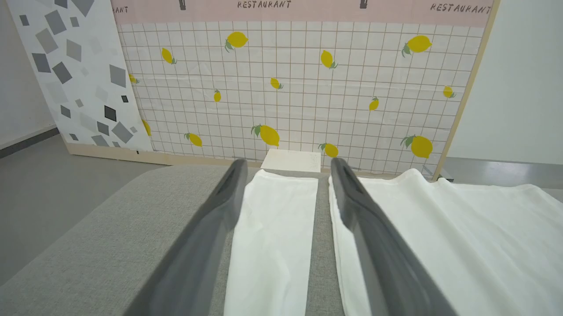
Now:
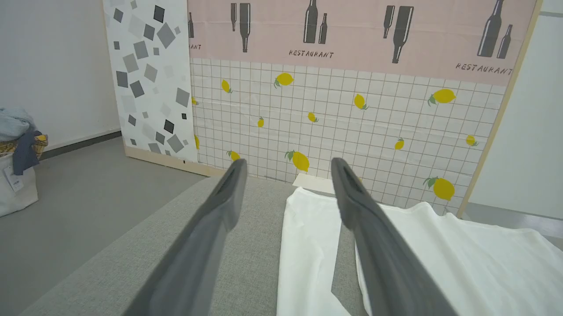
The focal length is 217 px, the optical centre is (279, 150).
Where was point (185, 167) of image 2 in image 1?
[140, 158]
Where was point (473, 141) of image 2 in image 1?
[451, 92]
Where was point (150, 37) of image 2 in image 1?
[63, 5]
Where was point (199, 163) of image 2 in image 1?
[155, 151]
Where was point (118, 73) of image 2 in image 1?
[34, 55]
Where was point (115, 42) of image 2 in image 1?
[21, 16]
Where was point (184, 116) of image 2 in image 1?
[124, 98]
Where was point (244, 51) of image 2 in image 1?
[182, 8]
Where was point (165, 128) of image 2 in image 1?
[106, 116]
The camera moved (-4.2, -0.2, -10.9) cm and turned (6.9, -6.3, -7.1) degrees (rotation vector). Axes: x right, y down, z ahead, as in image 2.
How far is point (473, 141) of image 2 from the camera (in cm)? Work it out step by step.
Same point in image 1: (451, 92)
Lens distortion: too large to triangulate
Depth by eye ~ 77.1 cm
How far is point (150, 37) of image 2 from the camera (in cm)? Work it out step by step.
Same point in image 1: (63, 5)
Lens distortion: too large to triangulate
Depth by eye ~ 103.9 cm
